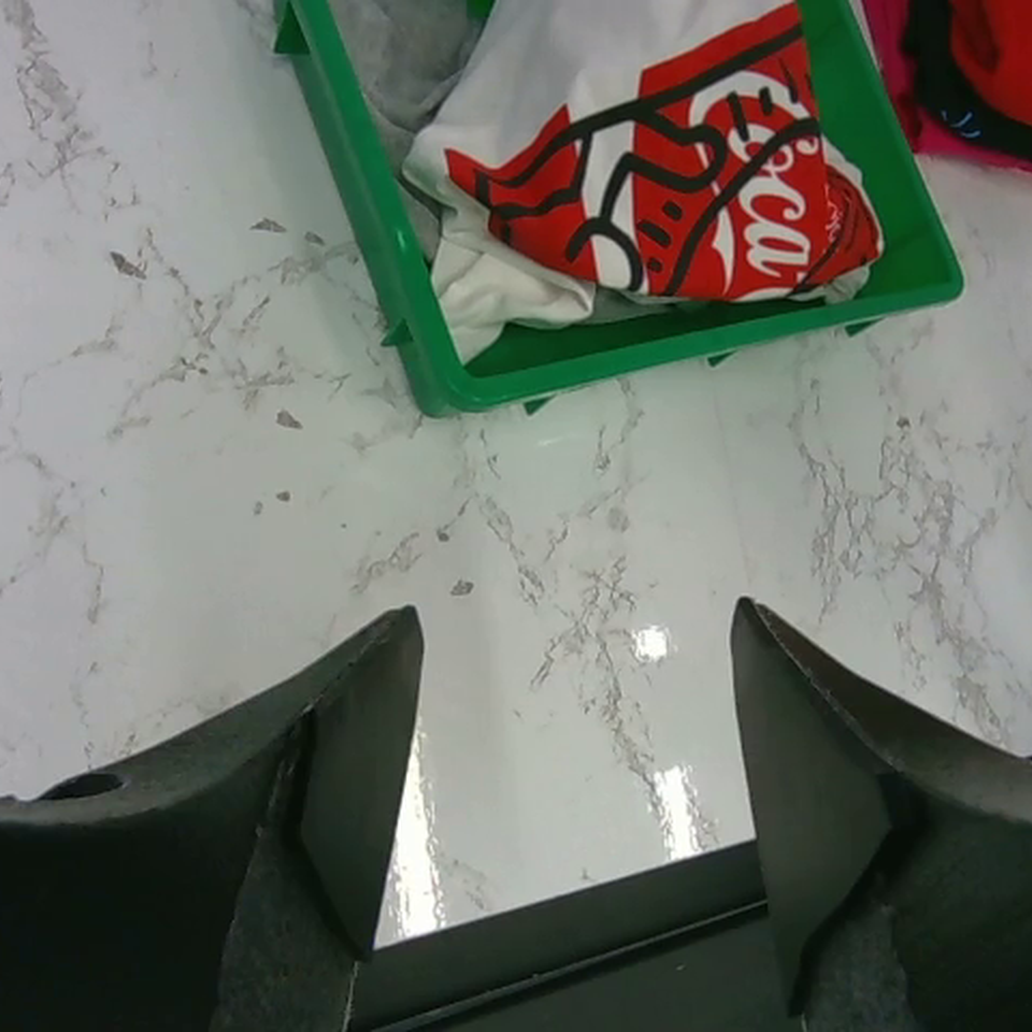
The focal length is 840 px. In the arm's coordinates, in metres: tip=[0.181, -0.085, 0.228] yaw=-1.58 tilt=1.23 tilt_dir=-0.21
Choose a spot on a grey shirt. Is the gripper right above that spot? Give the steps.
Grey shirt: pixel (409, 54)
Going straight down, the gripper lands at: (310, 713)
Error right in the image ≈ 0.012 m
Error up in the image ≈ 0.310 m
Image right, in the arm's axes = (cos(yaw), sin(yaw)) = (cos(-1.58), sin(-1.58)) = (-0.009, -1.000)
Image up, in the arm's axes = (-sin(yaw), cos(yaw)) = (1.000, -0.009)
Move = error right · image right + error up · image up = 0.012 · (-0.009, -1.000) + 0.310 · (1.000, -0.009) = (0.310, -0.015) m
Target = tip + move = (0.181, -0.085) + (0.310, -0.015) = (0.491, -0.100) m
Length of the move = √(0.310² + (-0.015)²) = 0.310 m
Lined up (within 0.02 m)? 0.310 ≥ 0.02, so no
